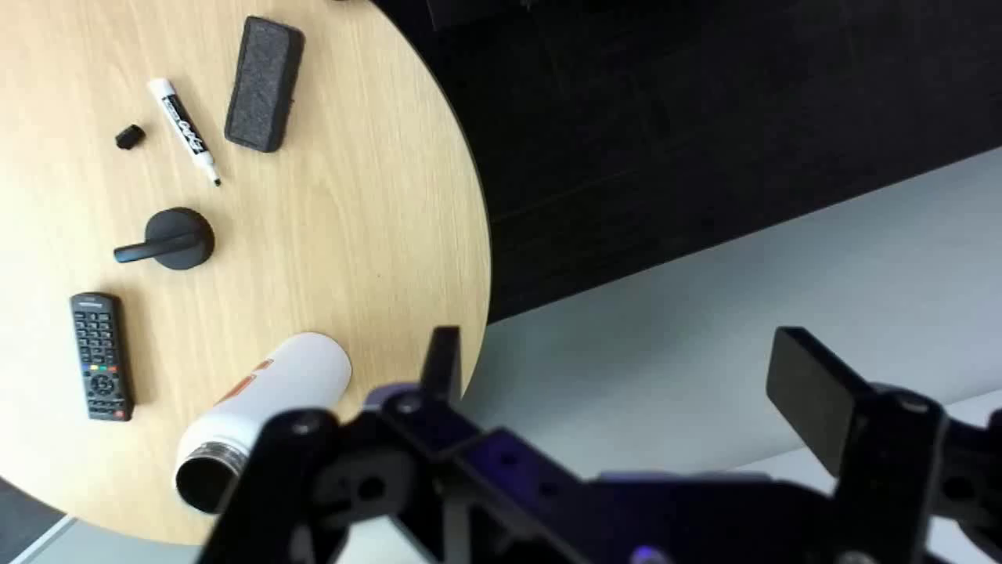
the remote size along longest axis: 16 cm
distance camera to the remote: 66 cm
